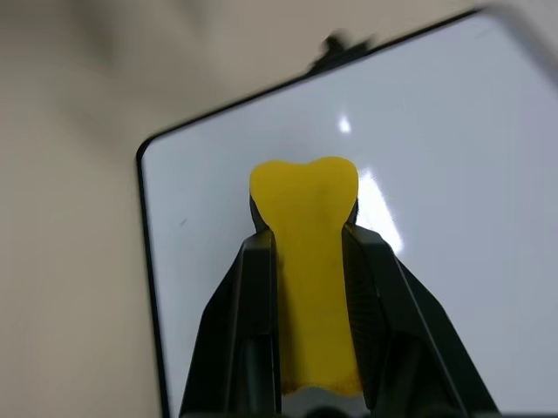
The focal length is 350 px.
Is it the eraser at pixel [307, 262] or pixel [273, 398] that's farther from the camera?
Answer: eraser at pixel [307, 262]
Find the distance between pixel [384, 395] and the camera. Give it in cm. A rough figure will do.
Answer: 7
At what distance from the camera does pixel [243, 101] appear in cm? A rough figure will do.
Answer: 17
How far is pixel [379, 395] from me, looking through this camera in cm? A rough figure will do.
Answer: 7
